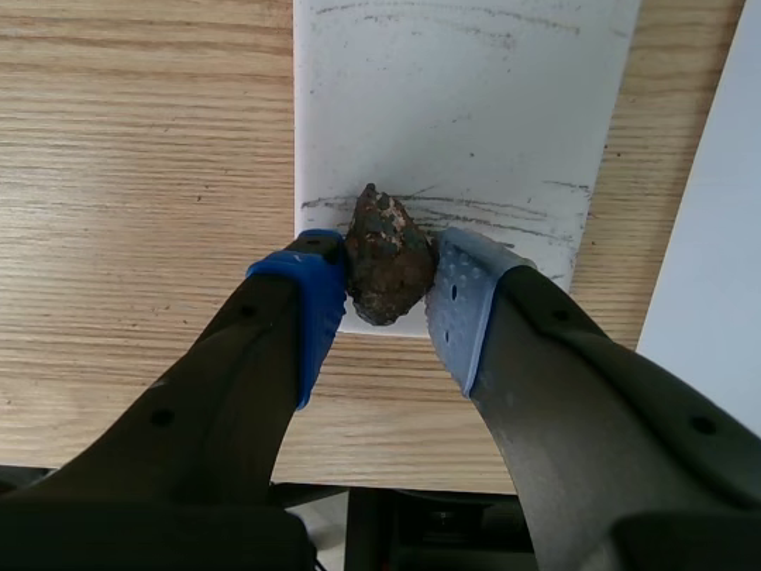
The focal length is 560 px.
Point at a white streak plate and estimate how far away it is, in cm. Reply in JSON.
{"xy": [474, 89], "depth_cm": 9.9}
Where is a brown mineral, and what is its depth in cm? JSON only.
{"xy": [385, 255], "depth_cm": 12.6}
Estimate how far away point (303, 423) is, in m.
0.157
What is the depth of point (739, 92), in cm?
10.8
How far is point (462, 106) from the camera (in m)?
0.100
